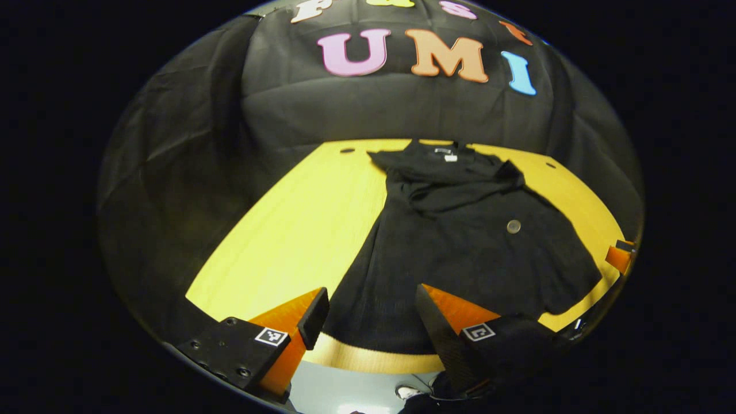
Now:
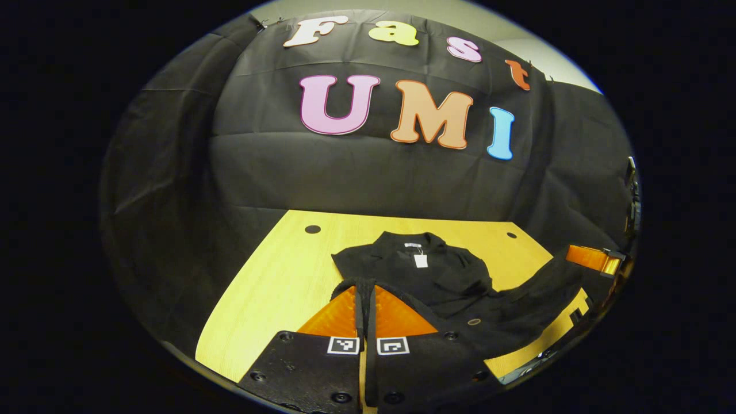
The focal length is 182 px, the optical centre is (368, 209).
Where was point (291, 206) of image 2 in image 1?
[326, 139]
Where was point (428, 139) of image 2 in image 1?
[448, 72]
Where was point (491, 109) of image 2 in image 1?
[502, 53]
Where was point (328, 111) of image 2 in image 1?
[349, 58]
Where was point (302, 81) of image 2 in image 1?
[319, 41]
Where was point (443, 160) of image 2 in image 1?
[468, 91]
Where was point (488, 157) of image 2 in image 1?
[512, 90]
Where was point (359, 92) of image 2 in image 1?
[373, 41]
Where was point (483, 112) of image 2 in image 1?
[496, 55]
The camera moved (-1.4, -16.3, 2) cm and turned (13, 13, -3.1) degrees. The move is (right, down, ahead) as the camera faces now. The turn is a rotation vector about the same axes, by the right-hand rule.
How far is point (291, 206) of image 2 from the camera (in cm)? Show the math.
In image 1: (326, 139)
Lens distortion: too large to triangulate
Depth by eye ≈ 72.3 cm
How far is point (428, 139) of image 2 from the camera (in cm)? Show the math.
In image 1: (448, 72)
Lens distortion: too large to triangulate
Depth by eye ≈ 62.6 cm
